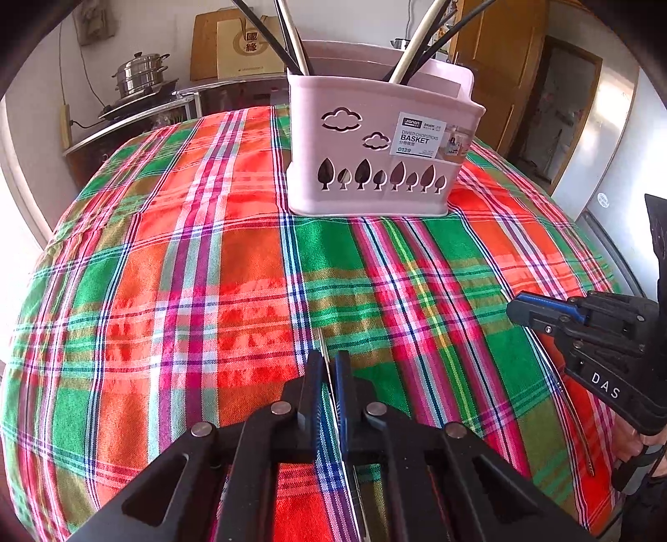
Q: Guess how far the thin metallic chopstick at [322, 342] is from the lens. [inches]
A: approx. 5.2 in
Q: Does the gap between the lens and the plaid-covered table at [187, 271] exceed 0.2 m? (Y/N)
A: N
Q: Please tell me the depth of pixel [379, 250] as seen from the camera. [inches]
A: approx. 6.9 in
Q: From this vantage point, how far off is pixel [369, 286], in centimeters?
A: approx. 15.7 cm
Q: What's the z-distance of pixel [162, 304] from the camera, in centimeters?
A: approx. 13.4 cm
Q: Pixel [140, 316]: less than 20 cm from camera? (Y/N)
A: Y
